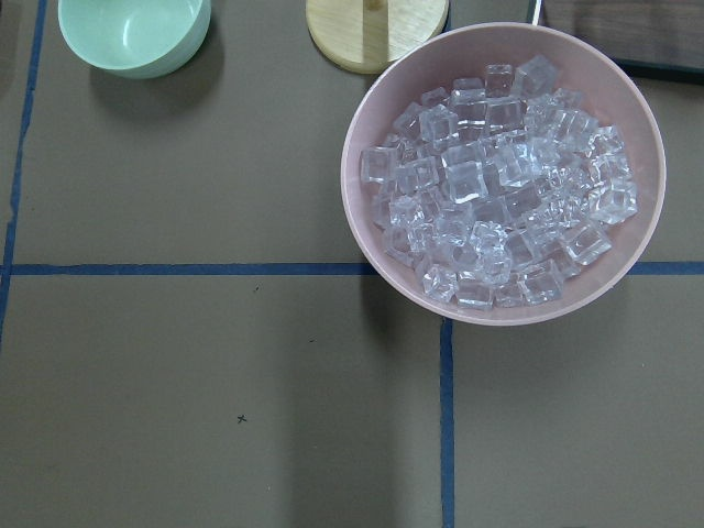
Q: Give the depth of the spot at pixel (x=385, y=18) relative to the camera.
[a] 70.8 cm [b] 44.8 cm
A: b
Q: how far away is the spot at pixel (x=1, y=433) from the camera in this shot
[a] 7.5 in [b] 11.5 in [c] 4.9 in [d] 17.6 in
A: d
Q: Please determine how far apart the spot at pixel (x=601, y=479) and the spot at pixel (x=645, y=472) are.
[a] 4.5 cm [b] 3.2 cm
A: b
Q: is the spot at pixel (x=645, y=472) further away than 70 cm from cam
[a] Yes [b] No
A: b
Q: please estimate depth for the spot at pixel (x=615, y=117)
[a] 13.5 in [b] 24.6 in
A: a
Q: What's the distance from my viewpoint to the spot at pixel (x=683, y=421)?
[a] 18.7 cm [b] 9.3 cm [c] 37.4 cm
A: c
